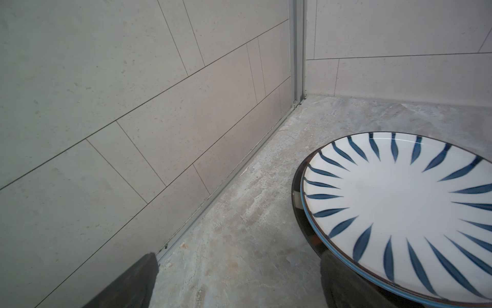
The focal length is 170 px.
Measured against the claw, the striped plate at (399, 208) lies right.
Along the gripper's pointing direction, the striped plate at (399, 208) lies ahead of the fingertips by 8.2 centimetres.
